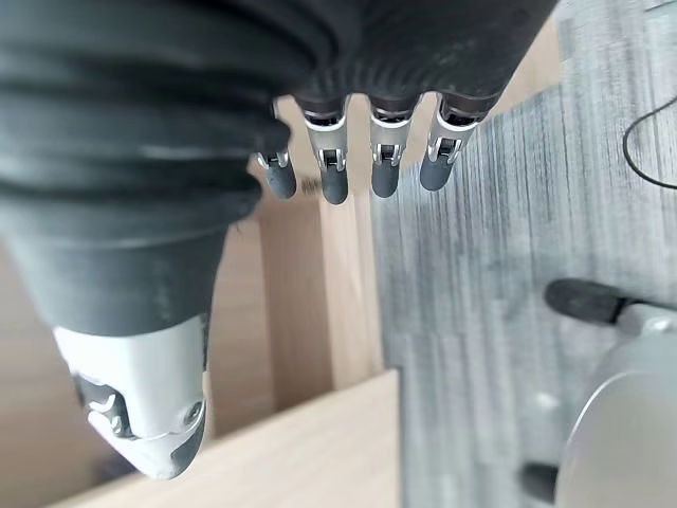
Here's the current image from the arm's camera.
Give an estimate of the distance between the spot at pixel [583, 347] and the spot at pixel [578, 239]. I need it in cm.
17.9 cm
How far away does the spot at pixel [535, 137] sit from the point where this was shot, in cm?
58.9 cm
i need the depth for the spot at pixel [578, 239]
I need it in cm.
55.3 cm
